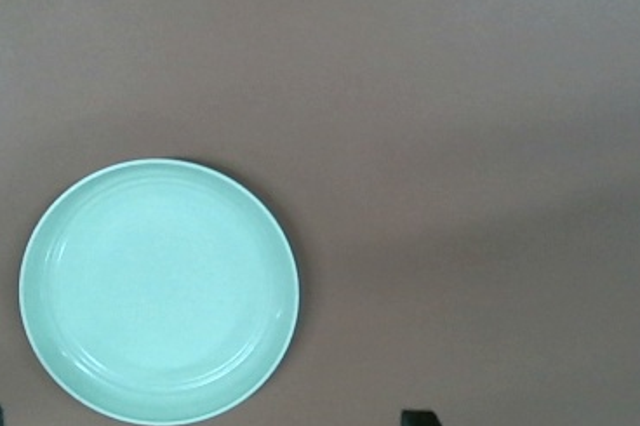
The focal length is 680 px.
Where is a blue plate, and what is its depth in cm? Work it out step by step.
Location: (162, 277)
Opposite edges: (20, 292), (298, 292)
Size in pixels = 298 - 20 = 278 px
Actual size: about 19.7 cm
Depth = focal length * actual size / size in pixels = 680 * 19.7 / 278 = 48.2 cm
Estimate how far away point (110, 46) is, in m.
0.469
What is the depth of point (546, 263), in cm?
50.2
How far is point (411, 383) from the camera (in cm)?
51.7
